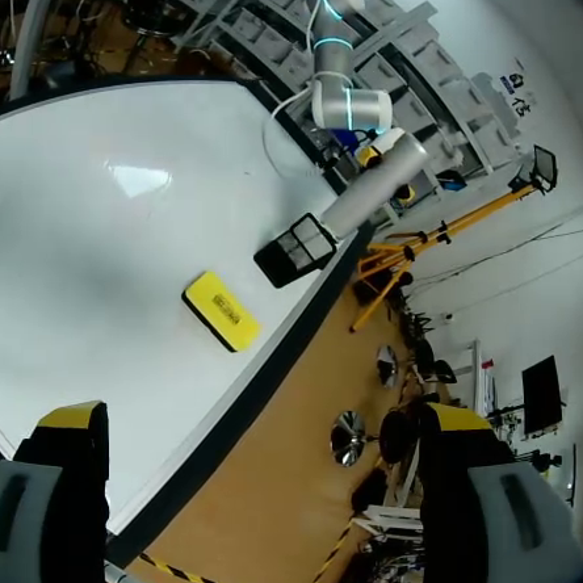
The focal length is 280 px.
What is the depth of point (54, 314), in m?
0.242
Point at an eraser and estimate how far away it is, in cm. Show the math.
Location: (219, 310)
Opposite edges: (193, 280), (251, 344)
Size in the image = √((251 − 193)² + (344 − 280)²) = 86 px
Actual size ≈ 11.5 cm
Distance from the camera = focal length × actual size / size in the image = 280 × 11.5 / 86 = 37.4 cm
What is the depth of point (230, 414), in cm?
33.7
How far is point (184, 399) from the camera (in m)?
0.307
